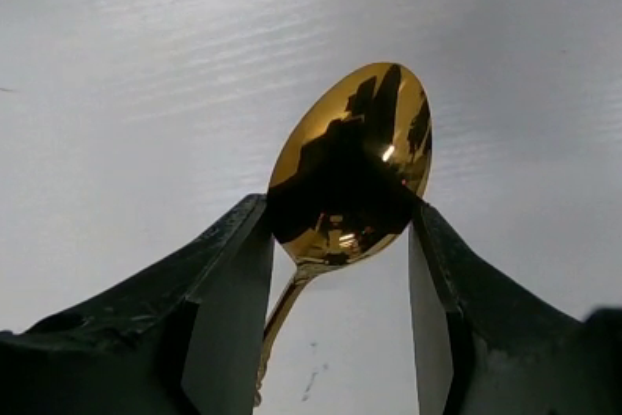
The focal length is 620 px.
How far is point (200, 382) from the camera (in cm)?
8.4
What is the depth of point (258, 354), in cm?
12.8
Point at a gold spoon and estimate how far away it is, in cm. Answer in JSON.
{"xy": [349, 181], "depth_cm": 14.2}
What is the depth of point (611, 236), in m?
0.279
